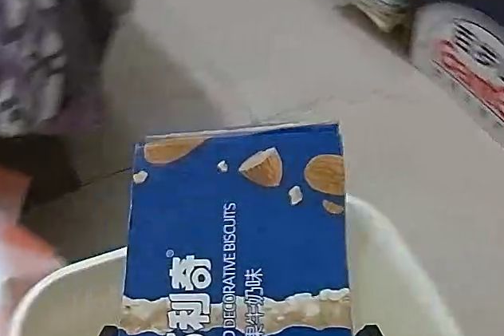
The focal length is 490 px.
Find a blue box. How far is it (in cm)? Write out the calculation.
Position in the image: (235, 323)
Edges: (122, 314), (350, 314)
Size in the image = 350 - 122 = 228 px
Physical size: about 5.2 cm
Depth = focal length * physical size / size in the image = 490 * 5.2 / 228 = 11.2 cm
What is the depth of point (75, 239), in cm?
61.4
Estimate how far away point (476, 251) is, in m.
0.578
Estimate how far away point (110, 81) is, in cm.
82.6
